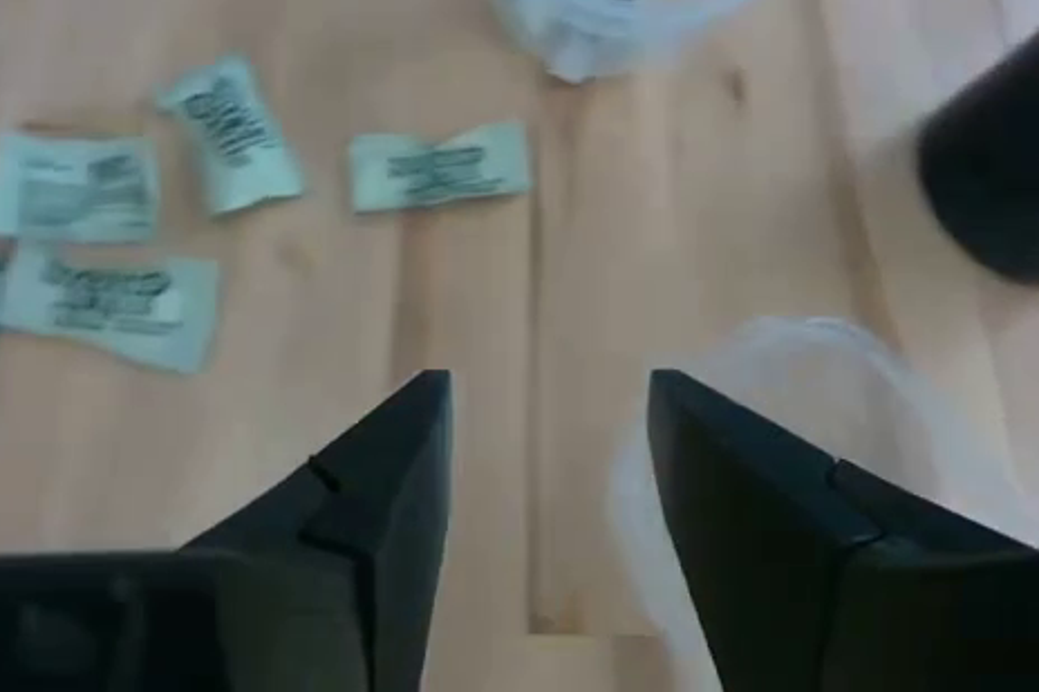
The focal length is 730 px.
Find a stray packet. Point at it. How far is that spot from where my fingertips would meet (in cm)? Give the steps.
Where the fingertips would meet: pixel (568, 409), depth ≈ 10.9 cm
Stray packet: pixel (249, 169), depth ≈ 22.8 cm
Forward = object depth − fingertip depth = 22.8 − 10.9 = 11.9 cm
Right of the fingertips ≈ -8.8 cm
Down from the fingertips ≈ -5.5 cm
Total distance = √(forward² + right² + down²) = √(11.9² + (-8.8)² + (-5.5)²) = 15.8 cm
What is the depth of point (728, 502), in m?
0.079
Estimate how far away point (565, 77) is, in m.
0.270
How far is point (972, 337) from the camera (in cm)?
26.7
